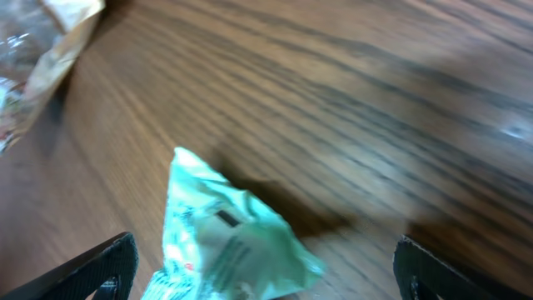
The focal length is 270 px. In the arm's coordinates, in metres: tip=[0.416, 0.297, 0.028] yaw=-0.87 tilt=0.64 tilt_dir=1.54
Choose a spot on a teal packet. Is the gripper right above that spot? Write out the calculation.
Teal packet: pixel (237, 257)
Going straight down, the gripper lands at: (288, 231)
Gap right in the picture ≈ -0.010 m
Gap up in the picture ≈ -0.006 m
Picture right, in the arm's axes = (cos(yaw), sin(yaw)) = (cos(-0.87), sin(-0.87)) = (0.645, -0.764)
Picture up, in the arm's axes = (-sin(yaw), cos(yaw)) = (0.764, 0.645)
Move = gap right × picture right + gap up × picture up = -0.010 × (0.645, -0.764) + (-0.006) × (0.764, 0.645) = (-0.011, 0.004) m
Target = tip + move = (0.416, 0.297) + (-0.011, 0.004) = (0.405, 0.301) m
Distance to move = √((-0.011)² + 0.004²) = 0.012 m
Lined up (within 0.02 m)? 0.012 < 0.02, so yes
